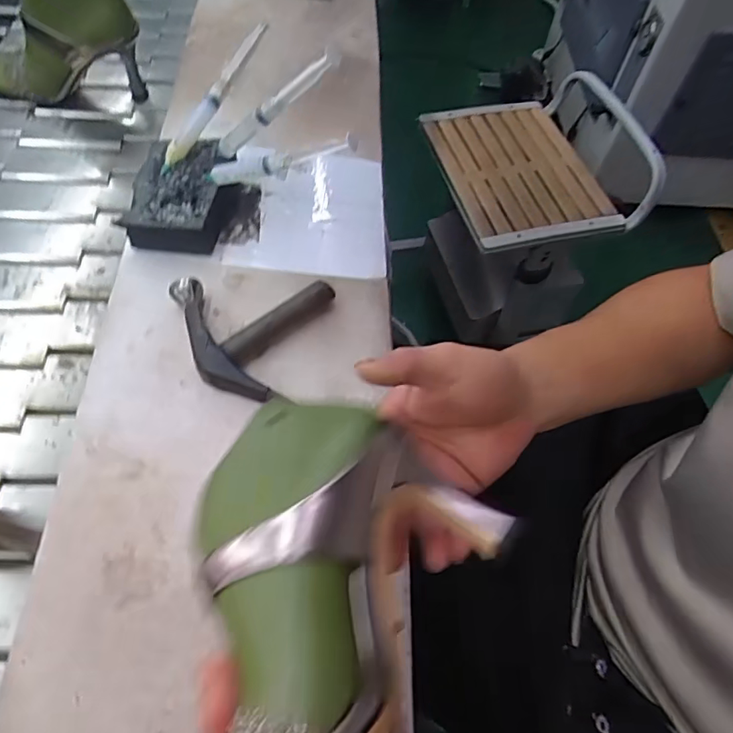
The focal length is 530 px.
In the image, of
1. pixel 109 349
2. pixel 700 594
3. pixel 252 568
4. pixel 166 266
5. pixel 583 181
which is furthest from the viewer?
pixel 583 181

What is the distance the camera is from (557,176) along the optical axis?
1.034 m

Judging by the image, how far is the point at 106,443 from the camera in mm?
404

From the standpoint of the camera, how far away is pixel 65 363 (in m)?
0.497

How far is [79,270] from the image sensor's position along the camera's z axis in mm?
559

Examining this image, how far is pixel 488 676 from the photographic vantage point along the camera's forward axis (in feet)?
1.592

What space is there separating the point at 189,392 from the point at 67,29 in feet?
1.679

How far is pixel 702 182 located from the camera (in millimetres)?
1496

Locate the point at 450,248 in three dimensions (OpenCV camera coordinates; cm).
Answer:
(20.6, -29.1, 130.0)

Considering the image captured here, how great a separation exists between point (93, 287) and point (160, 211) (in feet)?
0.411

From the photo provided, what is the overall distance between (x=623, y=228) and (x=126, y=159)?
0.815 m

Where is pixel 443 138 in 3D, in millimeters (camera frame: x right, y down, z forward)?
(156, -463, 1077)

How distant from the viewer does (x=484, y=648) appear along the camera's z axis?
1.646ft

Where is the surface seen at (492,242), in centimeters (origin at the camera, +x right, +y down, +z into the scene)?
(21.6, -21.3, 91.0)

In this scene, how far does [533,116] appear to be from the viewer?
110.5 cm

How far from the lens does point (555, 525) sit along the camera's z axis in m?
0.540

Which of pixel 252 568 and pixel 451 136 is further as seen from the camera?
pixel 451 136

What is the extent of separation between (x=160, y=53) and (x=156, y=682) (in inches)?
32.62

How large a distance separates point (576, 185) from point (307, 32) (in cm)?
57.8

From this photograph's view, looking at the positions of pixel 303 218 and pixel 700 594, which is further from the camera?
pixel 303 218

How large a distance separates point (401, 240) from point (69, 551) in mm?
1176

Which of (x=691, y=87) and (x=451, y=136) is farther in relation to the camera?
(x=691, y=87)

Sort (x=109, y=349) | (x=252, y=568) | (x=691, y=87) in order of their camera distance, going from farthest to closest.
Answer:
(x=691, y=87), (x=109, y=349), (x=252, y=568)
